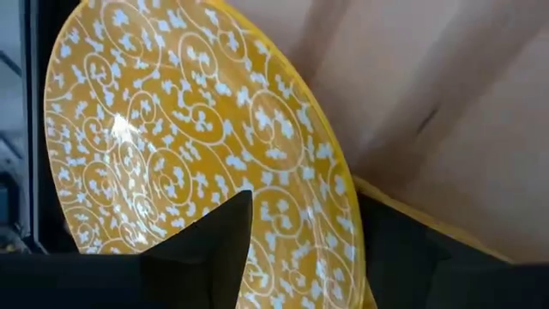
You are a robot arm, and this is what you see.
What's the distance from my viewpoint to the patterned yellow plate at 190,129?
131 mm
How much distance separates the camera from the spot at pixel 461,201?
89 mm
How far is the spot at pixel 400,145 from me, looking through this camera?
94 mm
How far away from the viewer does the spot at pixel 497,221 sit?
85 mm
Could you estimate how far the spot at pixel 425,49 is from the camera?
83 mm
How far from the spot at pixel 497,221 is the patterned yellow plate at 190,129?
123 mm
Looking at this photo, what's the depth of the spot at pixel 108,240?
167 mm
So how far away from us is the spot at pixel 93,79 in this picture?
145 mm
